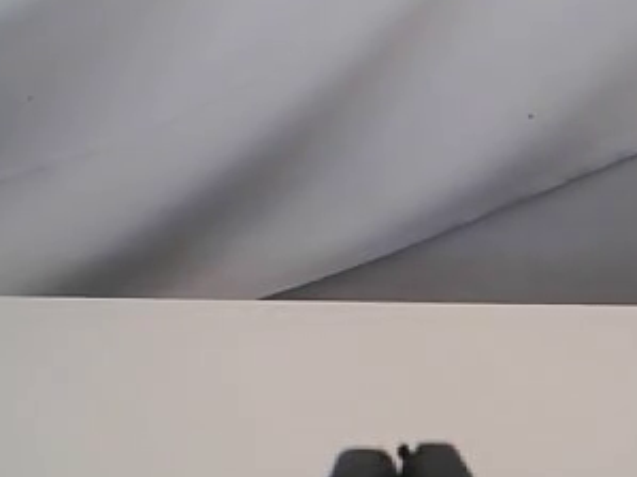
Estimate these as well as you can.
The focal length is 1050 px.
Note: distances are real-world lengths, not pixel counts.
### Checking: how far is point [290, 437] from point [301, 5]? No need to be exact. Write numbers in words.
Forty-five centimetres

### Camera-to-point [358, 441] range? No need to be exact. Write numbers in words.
Fifty-five centimetres

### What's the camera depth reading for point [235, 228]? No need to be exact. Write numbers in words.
Ninety-five centimetres

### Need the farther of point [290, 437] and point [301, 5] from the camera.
Point [301, 5]

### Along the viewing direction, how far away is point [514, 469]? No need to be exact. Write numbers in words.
Fifty-two centimetres

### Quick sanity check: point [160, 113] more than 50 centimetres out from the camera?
Yep

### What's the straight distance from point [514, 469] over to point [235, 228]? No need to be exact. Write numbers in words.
Forty-eight centimetres

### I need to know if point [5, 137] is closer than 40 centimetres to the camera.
Nope

